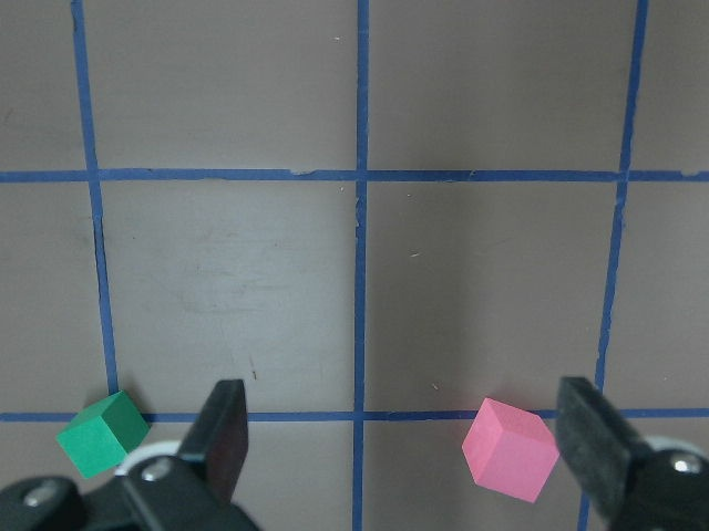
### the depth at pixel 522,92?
45.5 cm.

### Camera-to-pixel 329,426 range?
51.8 cm.

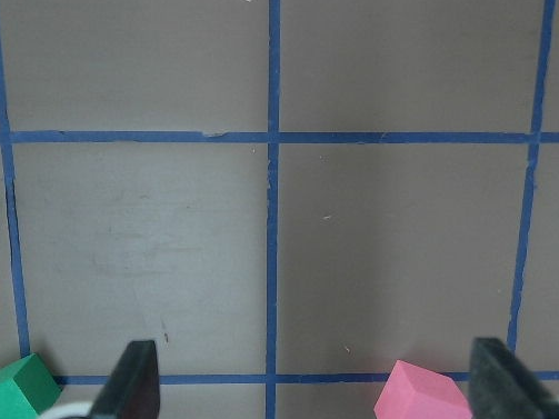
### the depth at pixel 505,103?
47.2 cm.

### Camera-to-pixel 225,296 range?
49.7 cm.

